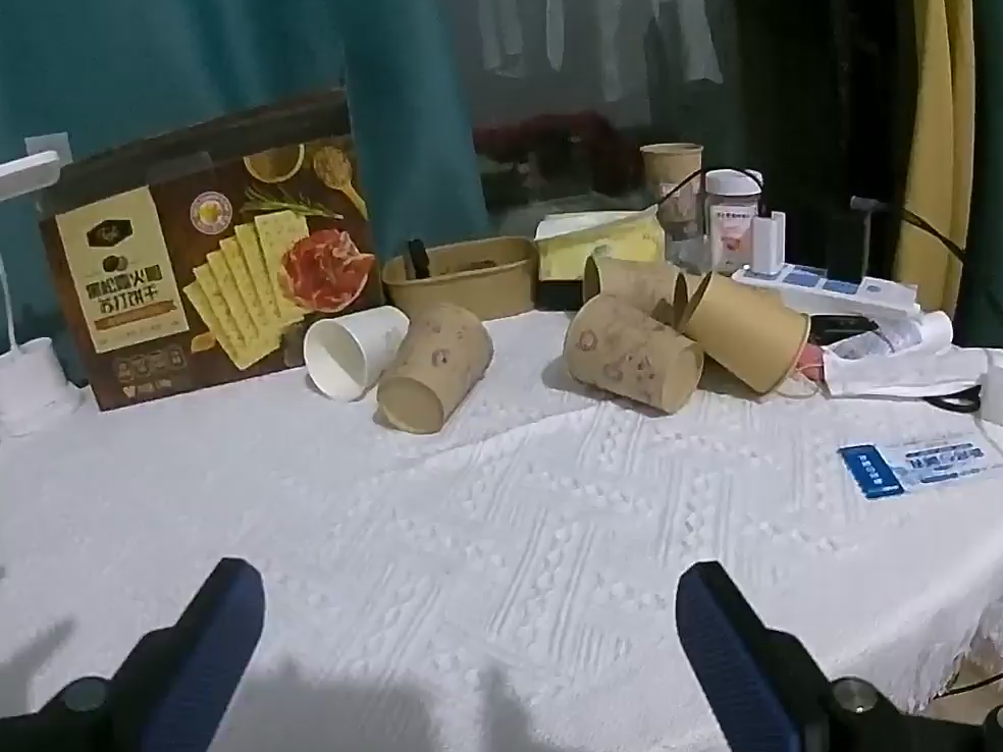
Question: Tracing a straight line with your finger from the white desk lamp toward the brown cup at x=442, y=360, do you move right or left?
[A] right
[B] left
Answer: A

Question: Would the white desk lamp be in the half of this photo touching the neighbouring image if the neighbour went on the right?
[A] no
[B] yes
Answer: A

Question: Should the camera swing left or right to carry the big cracker box at x=199, y=249 away from the centre of the view?
[A] right
[B] left
Answer: A

